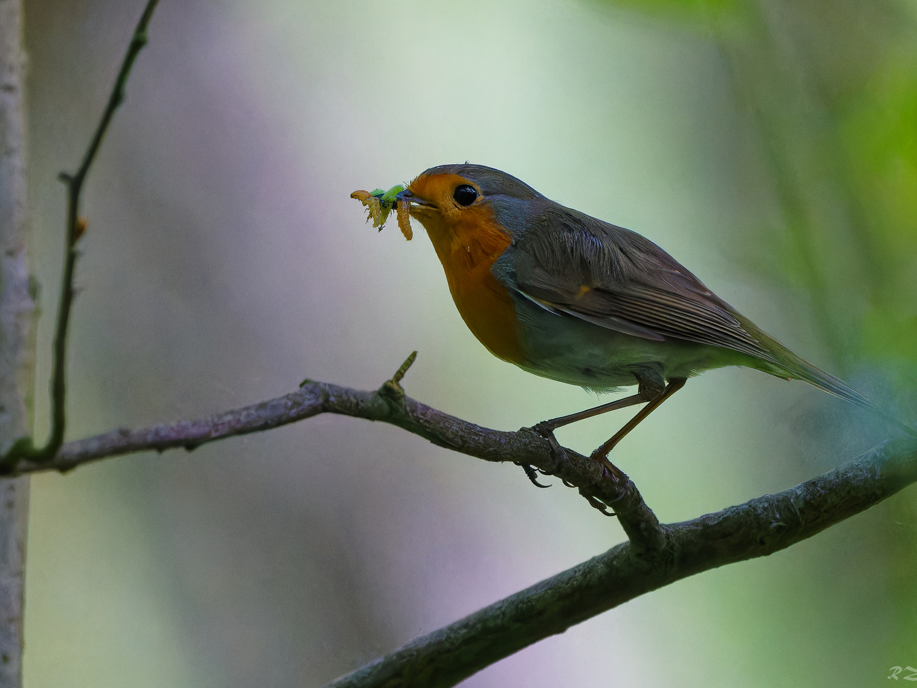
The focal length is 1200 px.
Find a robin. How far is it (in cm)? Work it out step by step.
Pixel: (584, 298)
Edges: (396, 196), (870, 407)
Size in the image = √((870 − 396)² + (407 − 196)²) = 519 px
True size ≈ 12.6 cm
Depth = focal length × true size ÷ size in the image = 1200 × 12.6 ÷ 519 = 29.1 cm
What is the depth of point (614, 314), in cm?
28.8
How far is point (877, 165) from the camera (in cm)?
19.8
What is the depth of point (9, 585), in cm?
25.0
